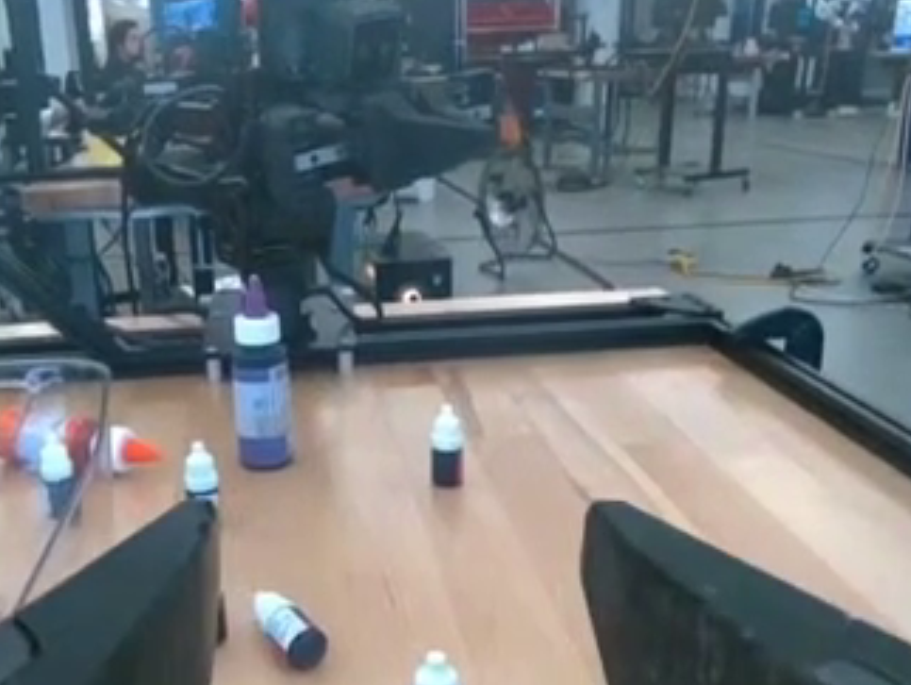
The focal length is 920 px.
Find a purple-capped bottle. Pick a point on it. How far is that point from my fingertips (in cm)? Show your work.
Where the fingertips would meet: at (420, 554), depth ≈ 10.9 cm
Purple-capped bottle: at (258, 355), depth ≈ 56.7 cm
Ahead = object depth - fingertip depth = 56.7 - 10.9 = 45.8 cm
Right of the fingertips ≈ -5.5 cm
Down from the fingertips ≈ -4.5 cm
Straight-line distance = √(ahead² + right² + down²) = √(45.8² + (-5.5)² + (-4.5)²) = 46.3 cm
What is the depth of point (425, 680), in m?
0.320
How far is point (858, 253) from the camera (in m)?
4.074
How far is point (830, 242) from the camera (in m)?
4.157
